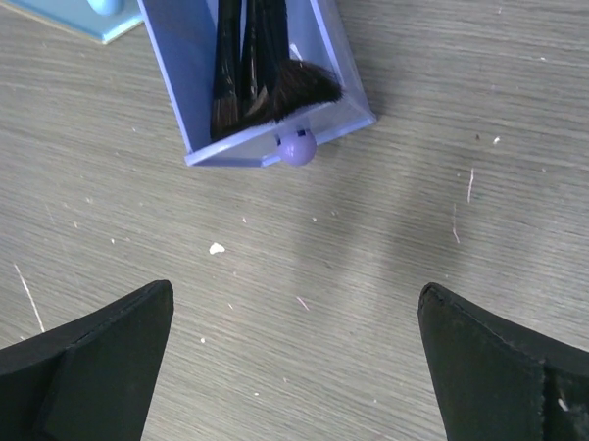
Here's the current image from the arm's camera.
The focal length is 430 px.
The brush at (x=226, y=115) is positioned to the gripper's left.
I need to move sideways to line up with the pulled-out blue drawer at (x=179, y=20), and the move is 5.4 cm left.
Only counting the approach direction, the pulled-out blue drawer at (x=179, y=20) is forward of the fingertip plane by 12.9 cm.
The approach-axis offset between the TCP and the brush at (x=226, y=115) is 9.2 cm.
